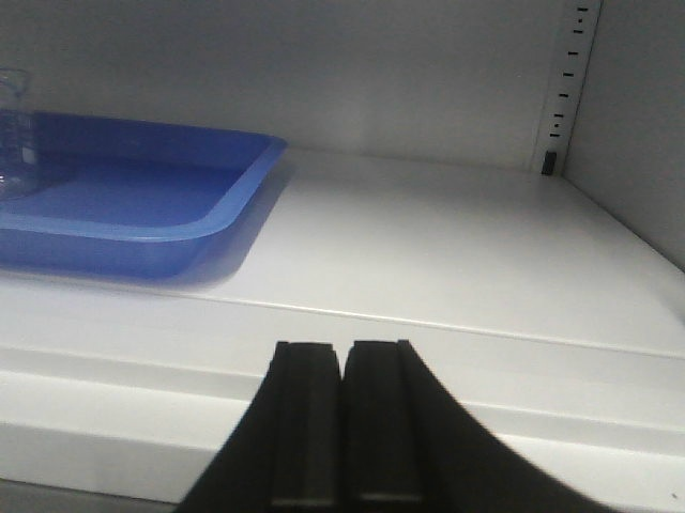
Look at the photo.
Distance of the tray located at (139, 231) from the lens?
23.0 cm
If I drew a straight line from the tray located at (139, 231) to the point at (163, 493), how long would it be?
10.9 cm
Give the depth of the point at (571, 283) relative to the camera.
29.8 cm
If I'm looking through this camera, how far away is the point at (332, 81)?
55.1 cm
